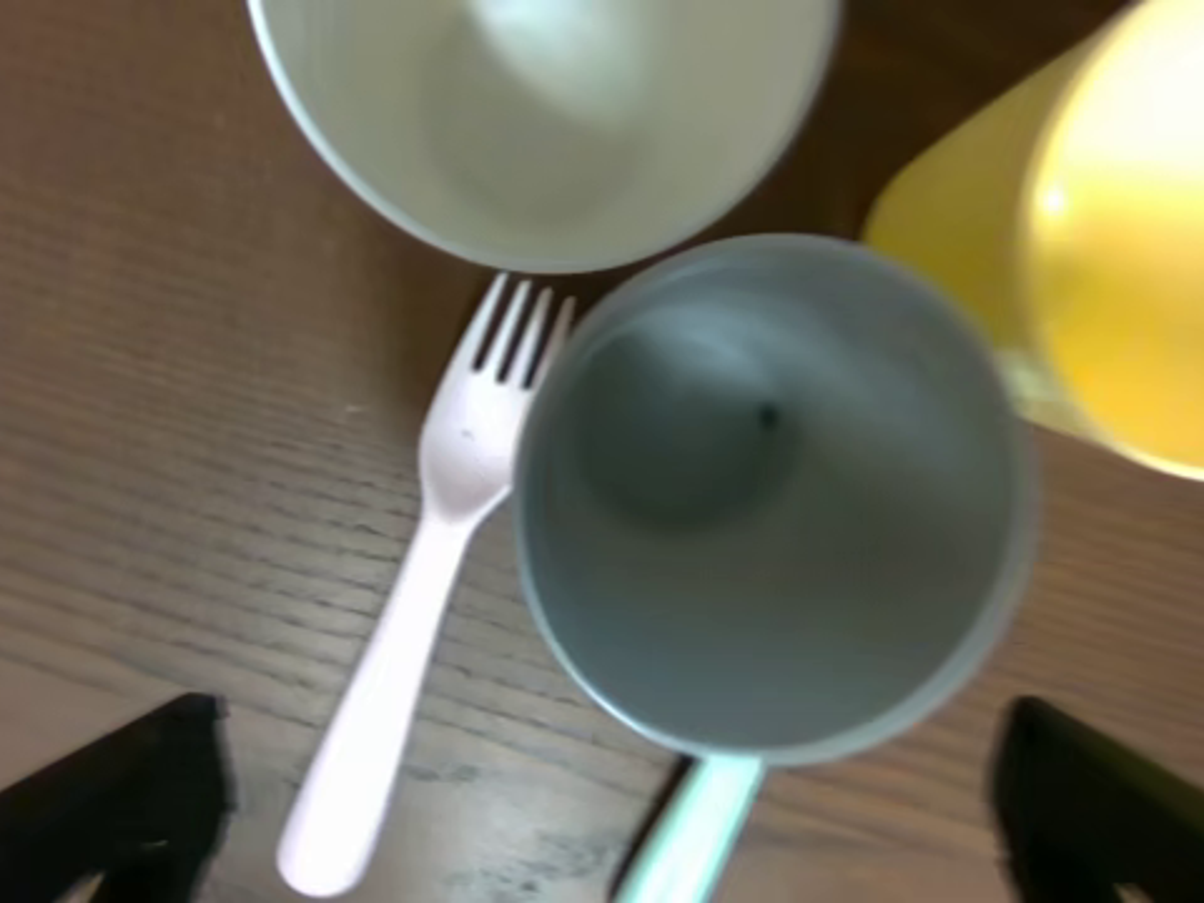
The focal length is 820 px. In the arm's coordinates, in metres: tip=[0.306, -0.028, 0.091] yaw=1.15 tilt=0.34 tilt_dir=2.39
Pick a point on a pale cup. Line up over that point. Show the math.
Pale cup: pixel (773, 497)
Where the gripper would land: (575, 667)
Error right in the image ~ 0.055 m
Error up in the image ~ 0.009 m
Image right, in the arm's axes = (cos(yaw), sin(yaw)) = (cos(1.15), sin(1.15)) = (0.408, 0.913)
Image up, in the arm's axes = (-sin(yaw), cos(yaw)) = (-0.913, 0.408)
Move = error right * image right + error up * image up = 0.055 * (0.408, 0.913) + 0.009 * (-0.913, 0.408) = (0.014, 0.054) m
New position = tip + move = (0.306, -0.028) + (0.014, 0.054) = (0.320, 0.026) m
Distance to move = sqrt(0.014**2 + 0.054**2) = 0.056 m
Lined up before the move (within 0.02 m)? 0.056 >= 0.02, so no
